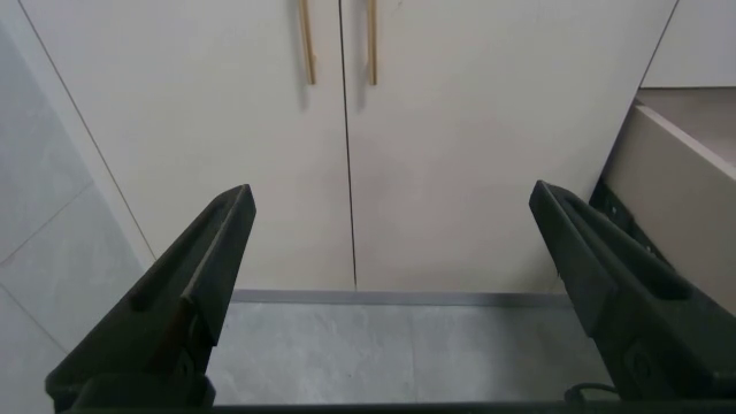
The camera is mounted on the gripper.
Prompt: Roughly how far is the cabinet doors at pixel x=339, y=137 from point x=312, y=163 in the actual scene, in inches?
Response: 2.4 inches

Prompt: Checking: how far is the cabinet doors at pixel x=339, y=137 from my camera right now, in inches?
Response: 20.3 inches

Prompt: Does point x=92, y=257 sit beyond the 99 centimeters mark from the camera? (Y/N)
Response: N

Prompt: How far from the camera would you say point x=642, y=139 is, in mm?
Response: 479 millimeters

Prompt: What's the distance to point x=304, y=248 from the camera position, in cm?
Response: 66.0 centimeters

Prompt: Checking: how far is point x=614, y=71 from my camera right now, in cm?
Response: 44.8 centimeters

